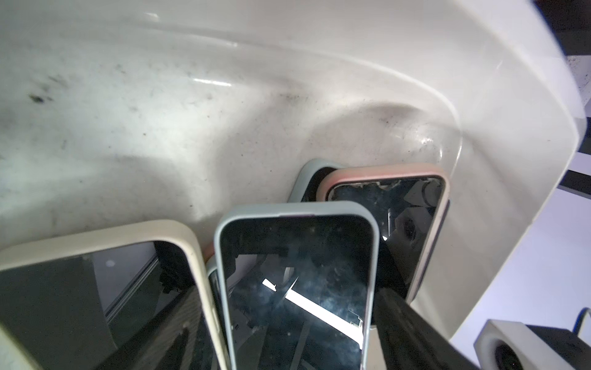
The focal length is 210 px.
* **jaw alignment to the pink-cased phone:** Right: 6.6 cm, up: 2.8 cm
* **the pink-cased phone observed depth:** 12.1 cm
